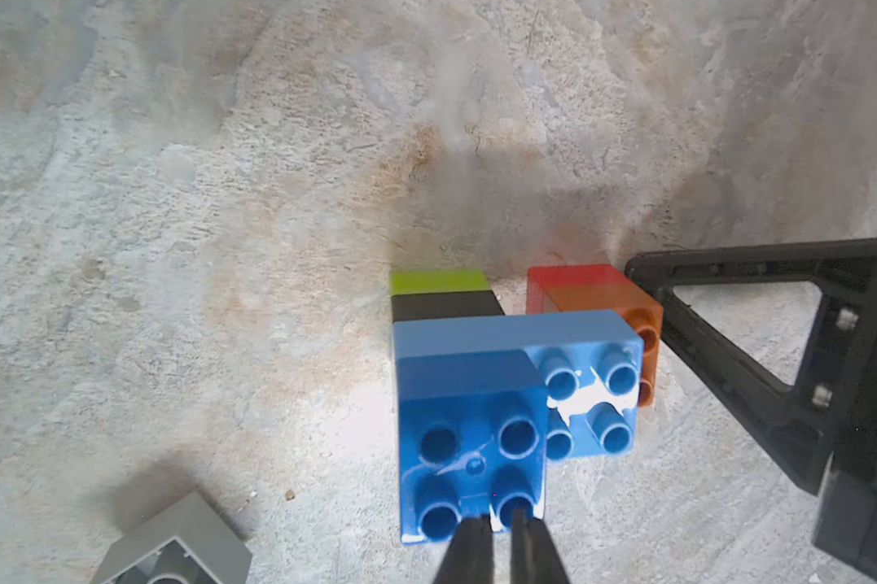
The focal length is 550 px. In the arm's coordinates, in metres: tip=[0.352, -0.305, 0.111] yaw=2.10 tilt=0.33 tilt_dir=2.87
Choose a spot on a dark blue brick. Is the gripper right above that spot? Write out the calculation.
Dark blue brick: pixel (471, 442)
Where the gripper would land: (480, 460)
Offset right in the picture ≈ -0.001 m
Offset up in the picture ≈ 0.004 m
Picture right, in the arm's axes = (cos(yaw), sin(yaw)) = (cos(2.10), sin(2.10)) = (-0.505, 0.863)
Picture up, in the arm's axes = (-sin(yaw), cos(yaw)) = (-0.863, -0.505)
Move = offset right * picture right + offset up * picture up = -0.001 * (-0.505, 0.863) + 0.004 * (-0.863, -0.505) = (-0.003, -0.003) m
Goal = tip + move = (0.352, -0.305) + (-0.003, -0.003) = (0.349, -0.308) m
Length of the move = sqrt((-0.003)^2 + (-0.003)^2) = 0.004 m
Lined up (within 0.02 m)? 0.004 < 0.02, so yes
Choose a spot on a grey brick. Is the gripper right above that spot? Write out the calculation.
Grey brick: pixel (173, 578)
Where the gripper would land: (480, 460)
Offset right in the picture ≈ -0.083 m
Offset up in the picture ≈ -0.064 m
Picture right, in the arm's axes = (cos(yaw), sin(yaw)) = (cos(2.10), sin(2.10)) = (-0.505, 0.863)
Picture up, in the arm's axes = (-sin(yaw), cos(yaw)) = (-0.863, -0.505)
Move = offset right * picture right + offset up * picture up = -0.083 * (-0.505, 0.863) + (-0.064) * (-0.863, -0.505) = (0.097, -0.039) m
Goal = tip + move = (0.352, -0.305) + (0.097, -0.039) = (0.449, -0.344) m
Length of the move = sqrt(0.097^2 + (-0.039)^2) = 0.105 m
Lined up (within 0.02 m)? 0.105 >= 0.02, so no
